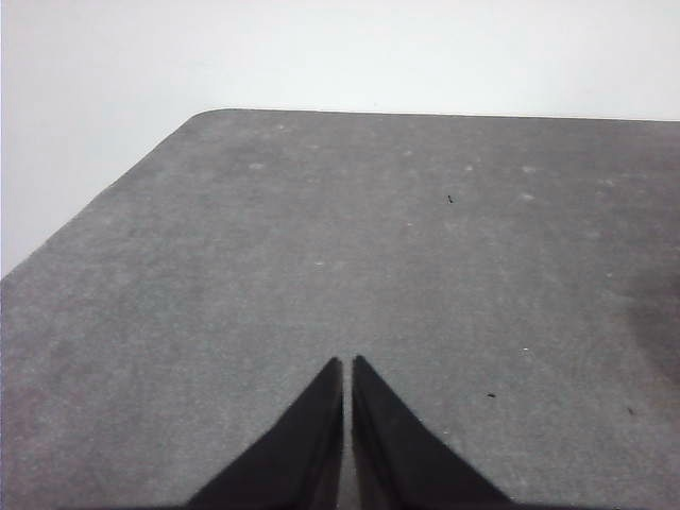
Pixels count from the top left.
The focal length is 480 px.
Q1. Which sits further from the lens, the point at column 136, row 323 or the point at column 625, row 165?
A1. the point at column 625, row 165

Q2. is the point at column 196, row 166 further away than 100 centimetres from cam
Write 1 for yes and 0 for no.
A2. 0

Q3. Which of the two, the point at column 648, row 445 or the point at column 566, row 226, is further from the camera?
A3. the point at column 566, row 226

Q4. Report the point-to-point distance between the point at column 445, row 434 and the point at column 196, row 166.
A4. 40.7 centimetres

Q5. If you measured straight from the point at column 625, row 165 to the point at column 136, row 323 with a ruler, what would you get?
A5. 52.6 centimetres

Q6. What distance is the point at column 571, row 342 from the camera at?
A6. 30.0 centimetres

